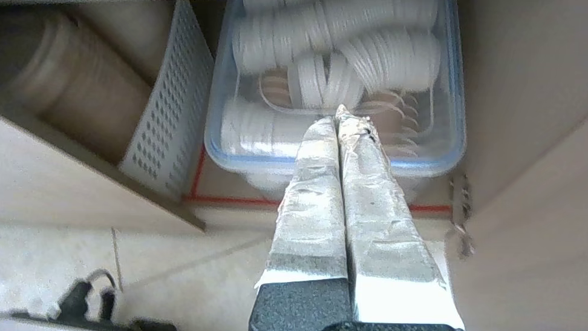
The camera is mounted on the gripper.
[request] I want to know how far the spot at pixel [403, 23] is from the camera. (in inches) Say it as you would aloud.
[reply] nineteen inches
[request] Less than 9 inches from the camera: is that where the spot at pixel [515, 17] is?
[reply] no
[request] What's the depth to the spot at pixel [254, 269]? (in inches) Say it as you would aloud.
[reply] twenty-eight inches
[request] Depth estimate for the spot at pixel [295, 69], please. (in inches) Say it as you would aloud.
[reply] nineteen inches
[request] Figure out the depth difference between the spot at pixel [7, 62] and the closer spot at pixel [0, 144]
(in inches) Say it as you would aloud.
[reply] three inches
